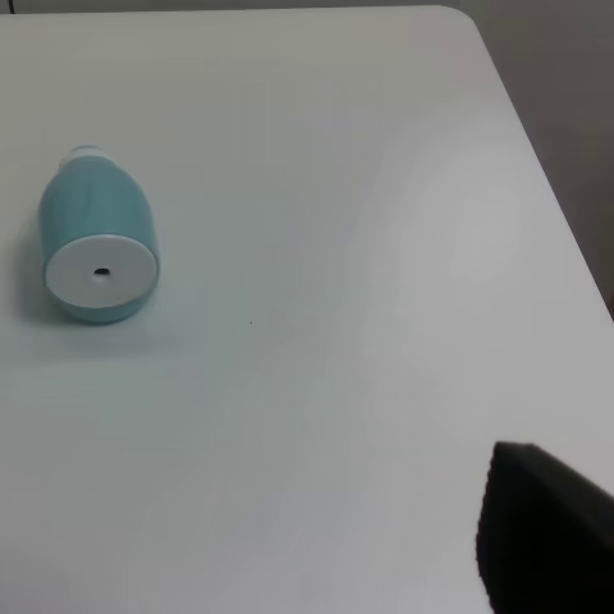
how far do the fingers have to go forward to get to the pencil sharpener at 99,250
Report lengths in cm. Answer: 27.5 centimetres
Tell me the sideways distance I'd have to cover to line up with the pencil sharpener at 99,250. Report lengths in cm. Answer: 5.6 centimetres to the left
